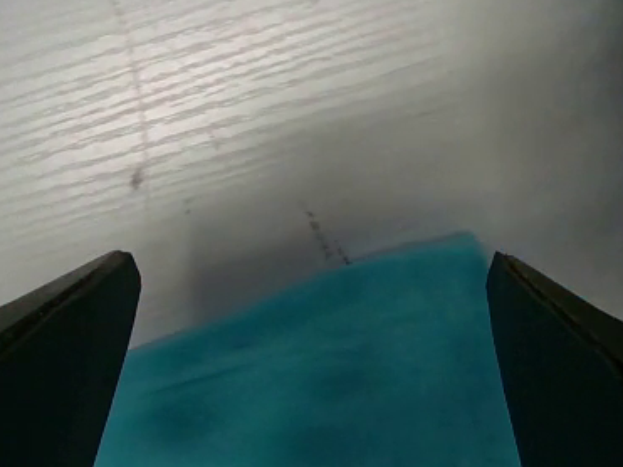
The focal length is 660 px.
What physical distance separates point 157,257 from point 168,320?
18mm

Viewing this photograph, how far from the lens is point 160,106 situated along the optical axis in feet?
0.58

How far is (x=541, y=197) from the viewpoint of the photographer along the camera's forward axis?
0.18 metres

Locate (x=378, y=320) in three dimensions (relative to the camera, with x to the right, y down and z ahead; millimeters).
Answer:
(19, 24, 188)

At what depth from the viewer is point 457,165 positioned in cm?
18.2

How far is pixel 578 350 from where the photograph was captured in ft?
0.32

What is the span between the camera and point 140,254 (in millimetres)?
183

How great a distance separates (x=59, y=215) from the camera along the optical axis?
0.18m

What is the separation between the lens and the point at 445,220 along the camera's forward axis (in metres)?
0.18

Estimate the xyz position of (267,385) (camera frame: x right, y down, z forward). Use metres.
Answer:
(-0.012, 0.043, 0.190)

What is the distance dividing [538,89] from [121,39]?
0.375 feet

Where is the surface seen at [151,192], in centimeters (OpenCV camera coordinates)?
(-4.3, -1.1, 18.1)

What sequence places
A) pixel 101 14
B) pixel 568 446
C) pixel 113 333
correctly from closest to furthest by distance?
pixel 568 446 < pixel 113 333 < pixel 101 14

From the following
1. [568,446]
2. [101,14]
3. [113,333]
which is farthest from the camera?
[101,14]

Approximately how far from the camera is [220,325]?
0.614ft

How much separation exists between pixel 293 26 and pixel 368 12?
2.1 centimetres

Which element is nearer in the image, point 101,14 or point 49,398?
point 49,398

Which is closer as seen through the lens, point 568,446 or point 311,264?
point 568,446

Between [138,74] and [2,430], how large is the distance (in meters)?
0.11

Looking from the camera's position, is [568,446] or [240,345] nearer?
[568,446]

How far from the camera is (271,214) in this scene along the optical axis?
182 millimetres

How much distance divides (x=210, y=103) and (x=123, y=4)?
0.03 meters
